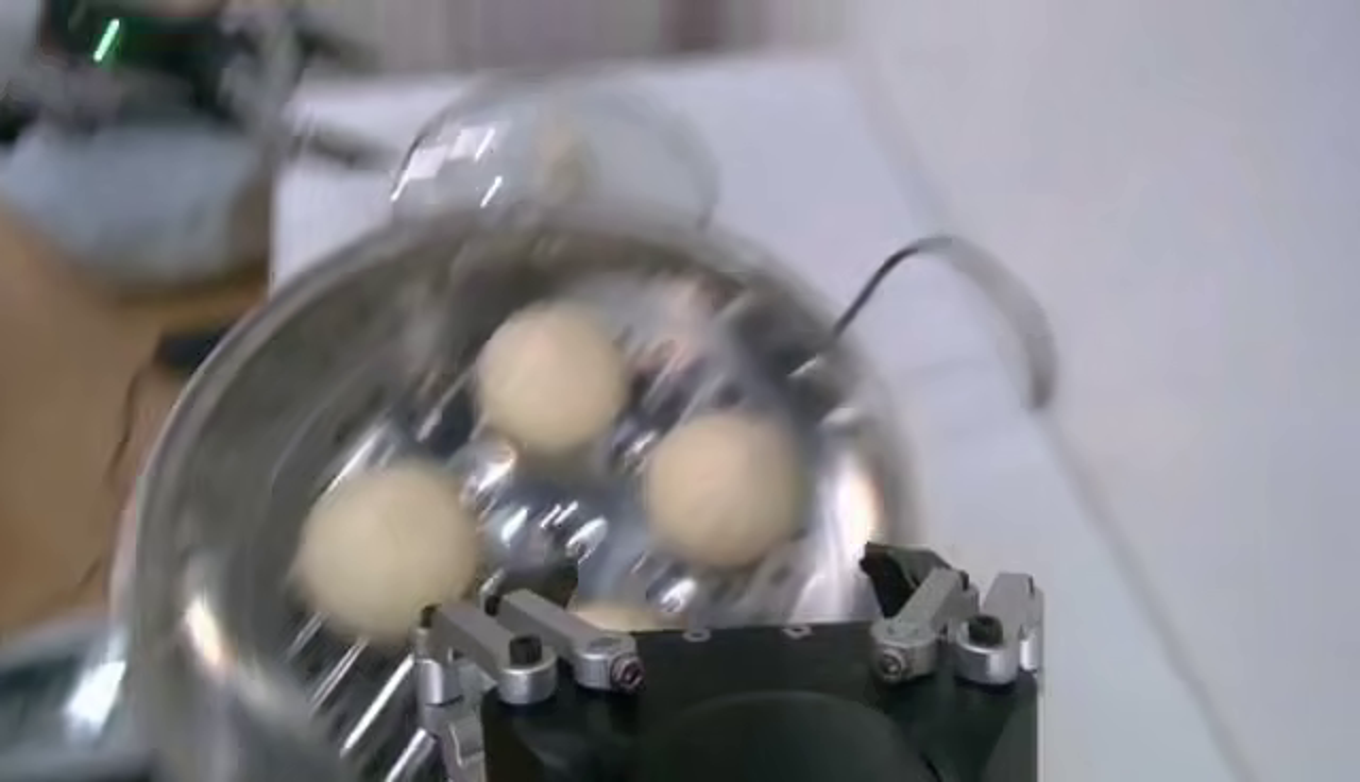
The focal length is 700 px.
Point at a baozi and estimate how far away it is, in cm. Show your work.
Pixel: (723, 487)
Edges: (644, 488), (800, 488)
Size in the image = 800 - 644 = 156 px
True size: about 7.0 cm
Depth = focal length * true size / size in the image = 700 * 7.0 / 156 = 31.4 cm
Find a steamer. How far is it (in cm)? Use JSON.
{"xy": [215, 426], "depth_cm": 29.0}
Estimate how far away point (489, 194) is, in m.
0.603
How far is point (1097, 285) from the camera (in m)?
0.496
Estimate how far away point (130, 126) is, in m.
1.312
